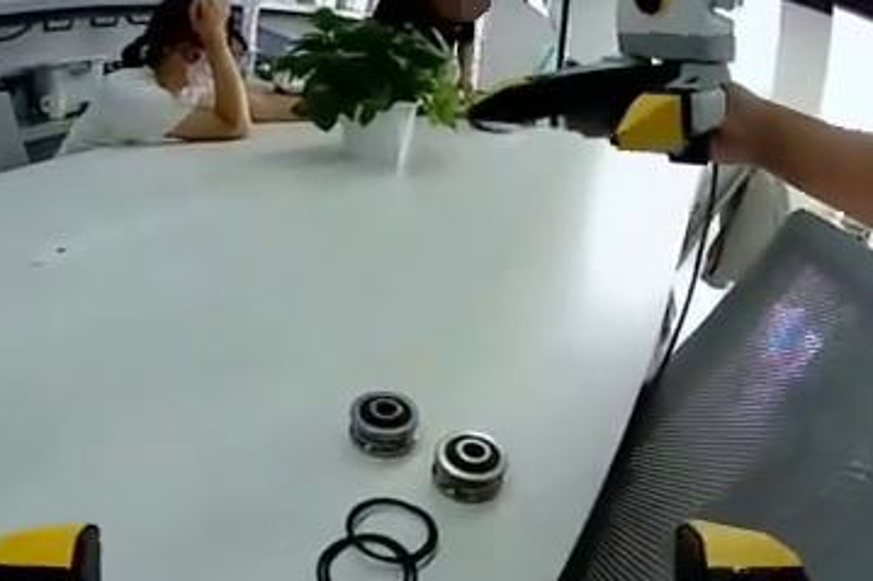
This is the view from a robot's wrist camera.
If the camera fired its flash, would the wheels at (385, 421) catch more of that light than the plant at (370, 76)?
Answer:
yes
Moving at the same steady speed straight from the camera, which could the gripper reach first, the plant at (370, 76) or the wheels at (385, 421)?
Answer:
the wheels
